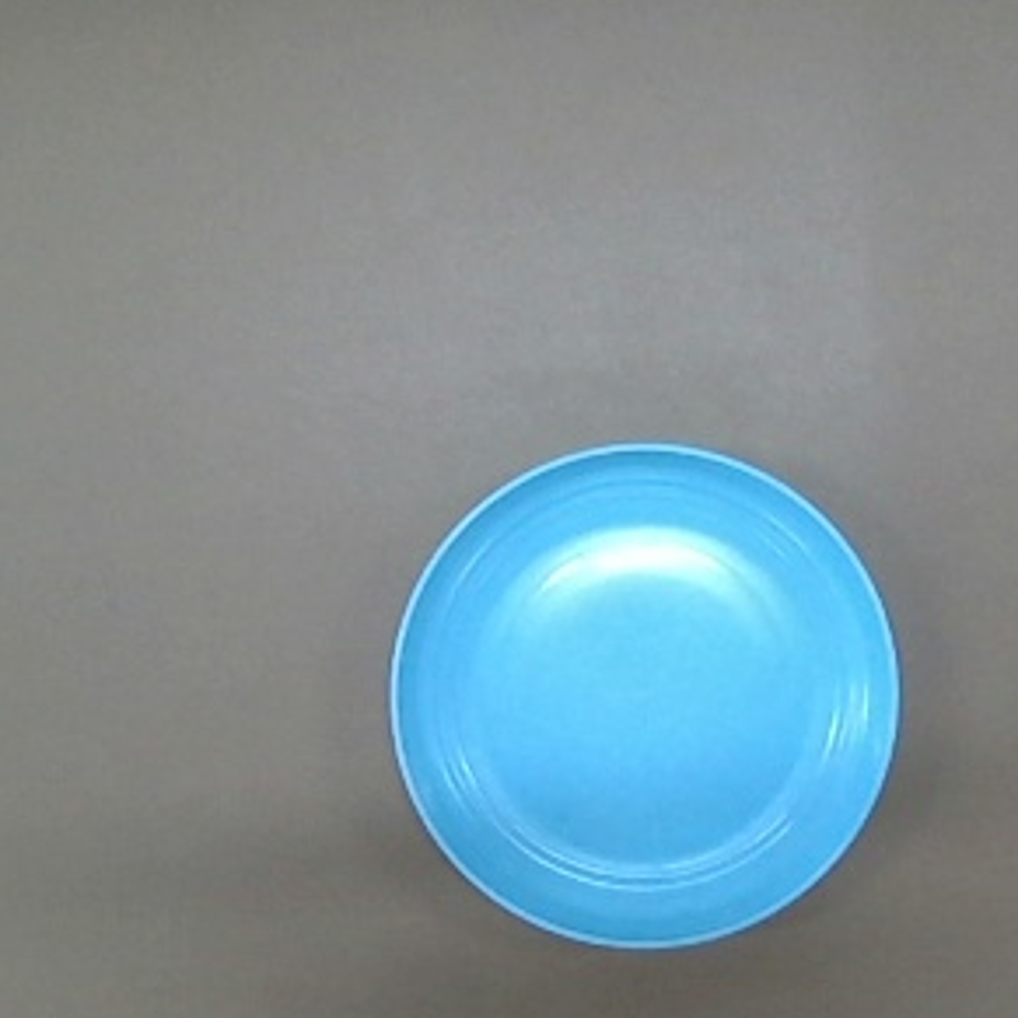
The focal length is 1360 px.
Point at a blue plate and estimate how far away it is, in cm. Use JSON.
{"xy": [648, 676], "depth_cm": 54.3}
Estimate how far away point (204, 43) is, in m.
0.55
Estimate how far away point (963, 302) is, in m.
0.55
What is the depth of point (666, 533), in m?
0.54
